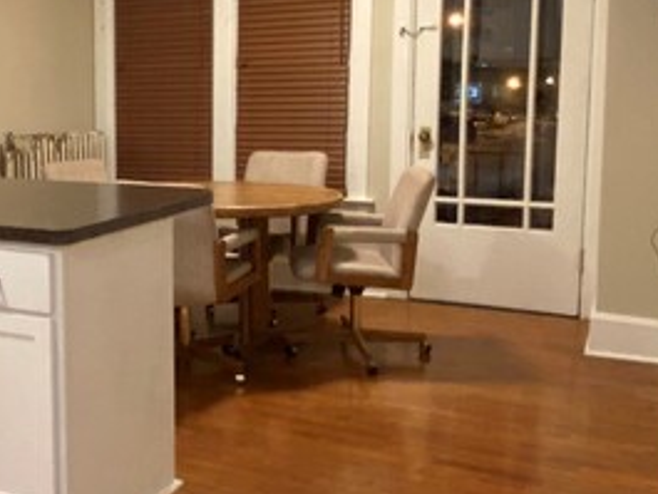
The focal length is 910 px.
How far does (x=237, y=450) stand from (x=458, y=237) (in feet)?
8.14

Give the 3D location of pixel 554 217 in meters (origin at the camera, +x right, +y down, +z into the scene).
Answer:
(1.15, -0.17, 5.13)

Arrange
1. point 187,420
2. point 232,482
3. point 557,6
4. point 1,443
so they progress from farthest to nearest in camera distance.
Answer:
point 557,6 → point 187,420 → point 232,482 → point 1,443

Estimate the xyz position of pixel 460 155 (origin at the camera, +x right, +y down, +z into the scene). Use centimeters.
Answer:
(69, -51, 522)

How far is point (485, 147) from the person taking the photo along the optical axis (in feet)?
17.0

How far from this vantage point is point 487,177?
5.21 metres

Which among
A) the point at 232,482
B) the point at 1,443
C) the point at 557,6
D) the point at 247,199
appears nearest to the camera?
the point at 1,443

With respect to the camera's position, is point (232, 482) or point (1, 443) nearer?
point (1, 443)

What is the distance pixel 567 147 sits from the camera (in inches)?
199

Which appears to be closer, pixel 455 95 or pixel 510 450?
pixel 510 450

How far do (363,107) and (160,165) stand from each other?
4.43 ft

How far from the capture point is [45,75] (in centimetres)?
526

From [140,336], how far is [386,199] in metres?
3.00

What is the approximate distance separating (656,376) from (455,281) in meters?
1.35

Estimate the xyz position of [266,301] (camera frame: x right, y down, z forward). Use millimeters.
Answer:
(-303, 255, 4333)

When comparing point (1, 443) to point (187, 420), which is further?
point (187, 420)

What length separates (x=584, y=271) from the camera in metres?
5.10

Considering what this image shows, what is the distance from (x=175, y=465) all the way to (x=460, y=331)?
2.20 m

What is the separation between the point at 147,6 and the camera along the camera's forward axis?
5.56 meters

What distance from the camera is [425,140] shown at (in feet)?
17.1

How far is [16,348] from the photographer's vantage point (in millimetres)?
2250

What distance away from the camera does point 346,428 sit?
11.2 feet

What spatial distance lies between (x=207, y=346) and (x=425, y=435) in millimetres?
1209
